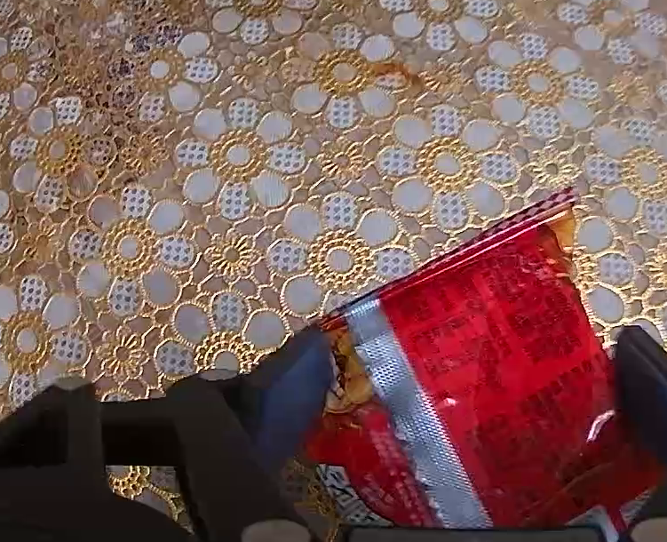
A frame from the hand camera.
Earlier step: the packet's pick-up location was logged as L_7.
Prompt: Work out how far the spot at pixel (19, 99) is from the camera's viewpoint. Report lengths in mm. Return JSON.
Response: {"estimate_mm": 225}

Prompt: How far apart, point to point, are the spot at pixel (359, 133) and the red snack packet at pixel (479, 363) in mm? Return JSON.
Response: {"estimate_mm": 98}

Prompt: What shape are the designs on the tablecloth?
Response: Flower shapes

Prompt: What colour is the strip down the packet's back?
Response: Silver

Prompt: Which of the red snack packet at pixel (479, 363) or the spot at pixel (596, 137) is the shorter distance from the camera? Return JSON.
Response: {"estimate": "red snack packet at pixel (479, 363)"}

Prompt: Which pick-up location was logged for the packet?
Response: The packet's pick-up location was logged as L_7.

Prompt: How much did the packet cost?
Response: I can't tell the packet's price from the photo.

